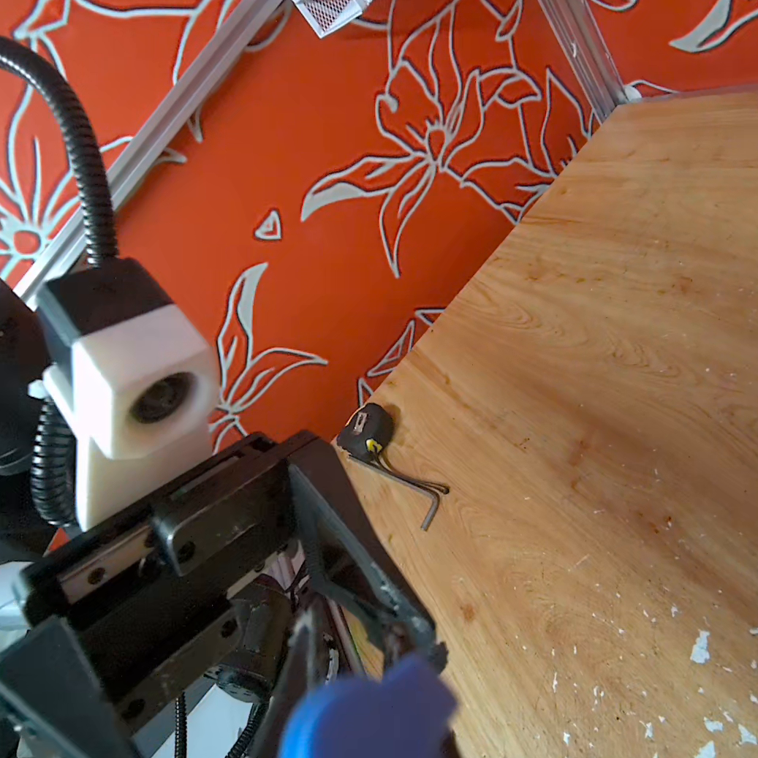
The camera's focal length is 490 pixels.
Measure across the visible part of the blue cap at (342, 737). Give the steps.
Physical span: about 2.2 cm
Opposite edges: (283, 737), (444, 737)
Apparent span = 444 - 283 = 161 px
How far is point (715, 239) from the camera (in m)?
0.476
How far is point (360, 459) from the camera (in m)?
0.652
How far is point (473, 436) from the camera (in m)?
0.549
